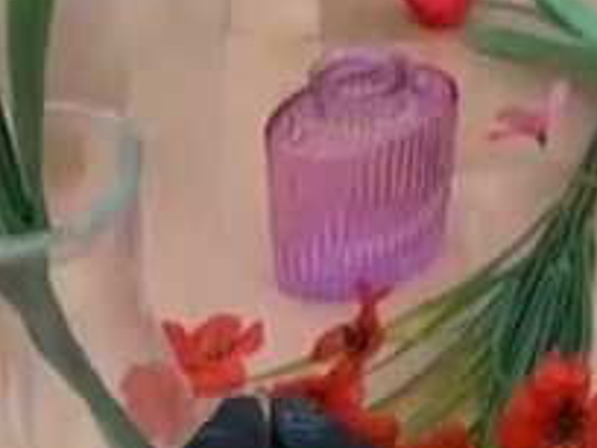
I need to know: is point (566, 332) over 20 centimetres from the camera? Answer: Yes
Estimate the camera's range to point (305, 256). Reply in plain English. Answer: 33.8 centimetres, roughly.
What is the distance between the camera and point (431, 68)? Reply in plain English. Answer: Roughly 32.3 centimetres from the viewpoint.
